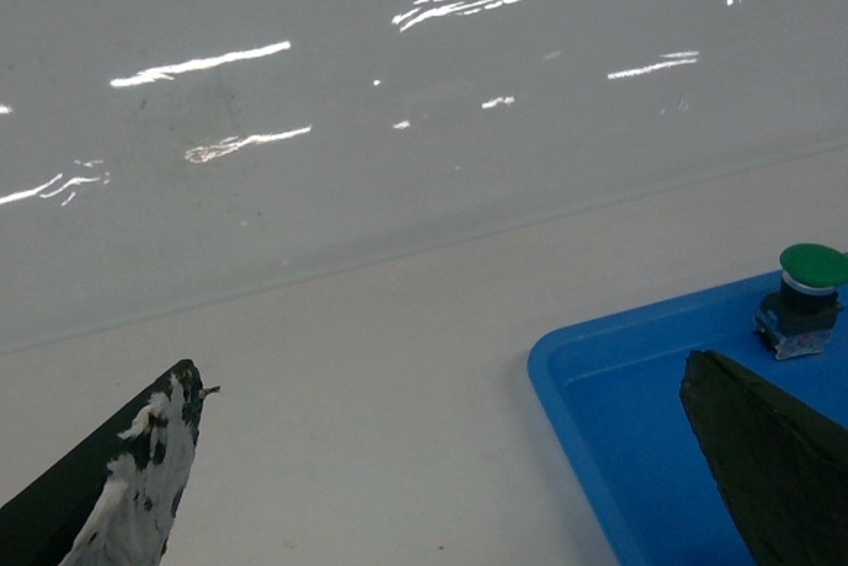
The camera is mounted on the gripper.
My fingers vs the green button at (805, 297): how far apart, left to right?
1) right 24.5 cm 2) left 24.5 cm
=> 1)
What's the along-axis gap between the gripper tips and the green button at (805, 297)?
1) 21.6 cm 2) 13.3 cm
=> 1)
